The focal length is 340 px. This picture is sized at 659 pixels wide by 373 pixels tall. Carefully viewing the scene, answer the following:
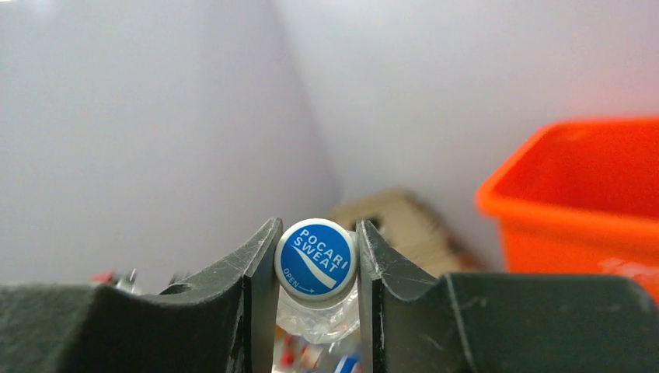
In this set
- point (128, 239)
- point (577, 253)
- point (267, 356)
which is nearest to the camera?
point (267, 356)

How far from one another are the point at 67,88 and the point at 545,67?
0.89 meters

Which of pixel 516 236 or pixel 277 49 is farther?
pixel 277 49

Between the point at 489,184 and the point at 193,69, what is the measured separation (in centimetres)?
71.5

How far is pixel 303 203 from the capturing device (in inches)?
41.50

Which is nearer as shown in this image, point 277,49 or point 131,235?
point 131,235

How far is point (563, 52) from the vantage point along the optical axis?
546 millimetres

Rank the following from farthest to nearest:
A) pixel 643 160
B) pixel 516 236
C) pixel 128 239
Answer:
pixel 128 239
pixel 643 160
pixel 516 236

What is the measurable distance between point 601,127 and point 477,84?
227 mm

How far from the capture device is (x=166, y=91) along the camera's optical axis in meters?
0.78

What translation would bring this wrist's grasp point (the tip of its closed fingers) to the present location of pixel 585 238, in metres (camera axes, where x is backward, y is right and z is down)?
(-0.209, 0.274, 0.039)

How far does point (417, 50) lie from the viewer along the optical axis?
72.6 cm

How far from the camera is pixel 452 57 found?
0.68 meters

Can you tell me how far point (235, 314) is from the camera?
0.235 ft

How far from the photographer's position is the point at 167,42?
2.525 ft

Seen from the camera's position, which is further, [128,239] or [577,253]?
[128,239]

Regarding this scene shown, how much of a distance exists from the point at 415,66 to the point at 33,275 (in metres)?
0.88

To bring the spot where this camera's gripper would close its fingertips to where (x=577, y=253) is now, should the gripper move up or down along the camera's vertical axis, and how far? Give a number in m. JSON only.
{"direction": "down", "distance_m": 0.059}

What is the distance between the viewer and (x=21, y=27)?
24.09 inches

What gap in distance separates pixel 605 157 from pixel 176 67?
88.0 cm

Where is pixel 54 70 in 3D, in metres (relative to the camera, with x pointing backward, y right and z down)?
(-0.644, -0.544, -0.221)

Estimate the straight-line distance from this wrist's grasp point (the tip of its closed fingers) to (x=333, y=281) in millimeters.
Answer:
39

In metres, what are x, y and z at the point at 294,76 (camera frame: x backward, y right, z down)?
(-1.012, -0.122, -0.326)

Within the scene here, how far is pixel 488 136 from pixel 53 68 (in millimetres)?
875

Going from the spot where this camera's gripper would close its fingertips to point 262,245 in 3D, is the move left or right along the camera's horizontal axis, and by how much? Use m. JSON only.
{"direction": "left", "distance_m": 0.018}

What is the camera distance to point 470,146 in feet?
2.44

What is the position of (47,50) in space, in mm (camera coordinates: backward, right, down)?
(-635, -550, -257)
